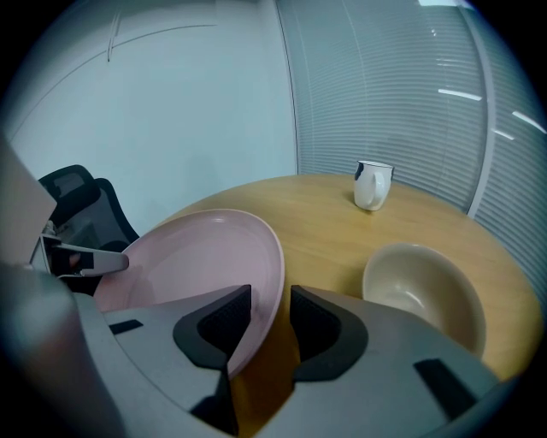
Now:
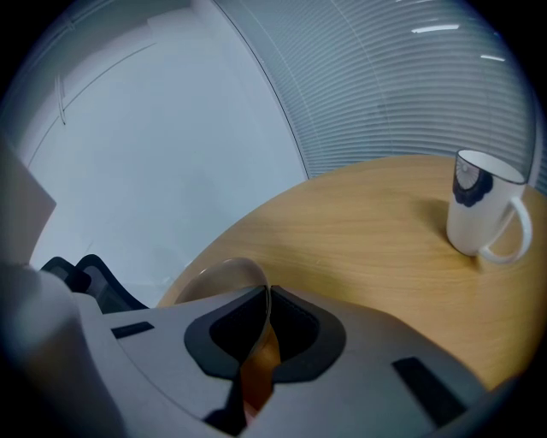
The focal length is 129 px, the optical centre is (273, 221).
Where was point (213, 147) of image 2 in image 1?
[230, 129]
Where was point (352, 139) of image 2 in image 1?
[337, 156]
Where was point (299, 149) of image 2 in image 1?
[297, 154]
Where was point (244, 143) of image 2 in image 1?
[255, 134]
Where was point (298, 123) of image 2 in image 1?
[303, 134]
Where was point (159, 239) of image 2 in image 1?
[156, 189]
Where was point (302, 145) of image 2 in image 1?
[301, 151]
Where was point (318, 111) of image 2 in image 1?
[319, 129]
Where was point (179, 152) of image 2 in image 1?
[201, 123]
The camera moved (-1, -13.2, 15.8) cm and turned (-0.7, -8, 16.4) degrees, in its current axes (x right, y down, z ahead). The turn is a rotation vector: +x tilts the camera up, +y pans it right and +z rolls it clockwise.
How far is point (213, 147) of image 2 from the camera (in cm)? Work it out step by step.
Match in image 1: (230, 129)
Lens distortion: too large to triangulate
Estimated depth ~ 69.2 cm
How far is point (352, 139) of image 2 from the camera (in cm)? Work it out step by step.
Match in image 1: (337, 156)
Lens distortion: too large to triangulate
Estimated depth ~ 48.9 cm
